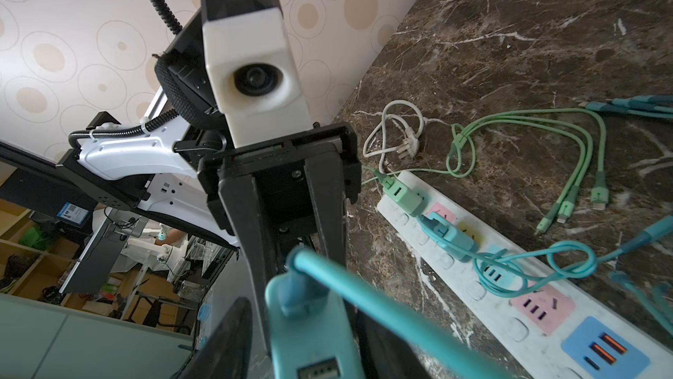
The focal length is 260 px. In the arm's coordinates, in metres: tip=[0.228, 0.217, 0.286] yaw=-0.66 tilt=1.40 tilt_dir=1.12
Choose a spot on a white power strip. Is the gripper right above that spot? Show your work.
White power strip: pixel (516, 323)
Going straight down, the gripper lands at: (305, 308)
Offset right in the image ~ 0.004 m
Offset up in the image ~ 0.047 m, after correcting for the viewing angle (in raw pixels, the point is below the landing spot)
Image right, in the arm's axes = (cos(yaw), sin(yaw)) = (cos(-0.66), sin(-0.66)) = (0.790, -0.613)
Image up, in the arm's axes = (-sin(yaw), cos(yaw)) = (0.613, 0.790)
Move = offset right * image right + offset up * image up = 0.004 * (0.790, -0.613) + 0.047 * (0.613, 0.790) = (0.032, 0.035) m
Target = tip + move = (0.228, 0.217) + (0.032, 0.035) = (0.260, 0.252) m
Distance to move = sqrt(0.032**2 + 0.035**2) = 0.047 m
Lined up (within 0.02 m)? 0.047 >= 0.02, so no
